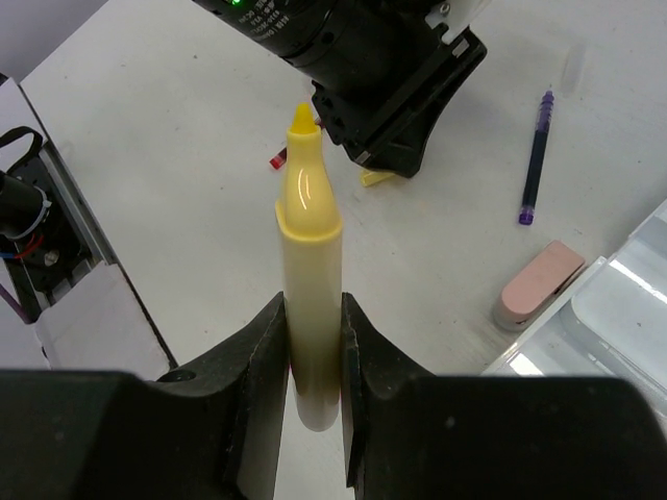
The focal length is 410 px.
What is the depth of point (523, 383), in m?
0.035
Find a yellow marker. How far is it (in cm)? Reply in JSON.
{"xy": [306, 210], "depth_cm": 8.6}
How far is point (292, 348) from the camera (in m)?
0.119
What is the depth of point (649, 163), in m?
0.286
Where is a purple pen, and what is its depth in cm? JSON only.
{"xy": [526, 216], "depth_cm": 29.3}
